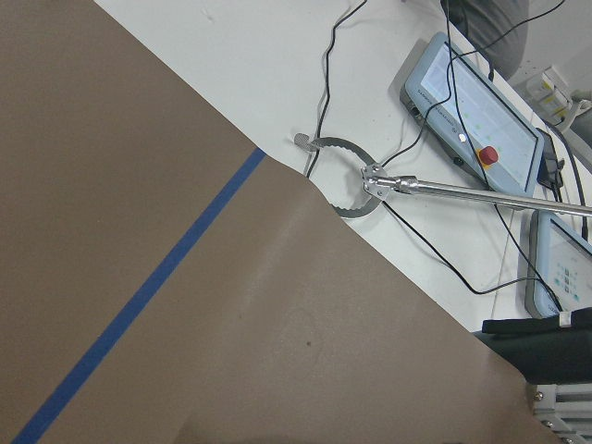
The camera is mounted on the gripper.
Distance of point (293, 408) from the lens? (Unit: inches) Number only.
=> 12.1
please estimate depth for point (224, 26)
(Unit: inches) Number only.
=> 22.0
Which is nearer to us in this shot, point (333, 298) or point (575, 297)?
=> point (333, 298)
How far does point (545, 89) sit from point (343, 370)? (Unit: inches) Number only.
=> 85.8
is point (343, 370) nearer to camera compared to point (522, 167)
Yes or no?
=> yes
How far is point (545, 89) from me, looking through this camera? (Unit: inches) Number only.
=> 80.0
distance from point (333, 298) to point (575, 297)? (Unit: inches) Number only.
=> 21.8
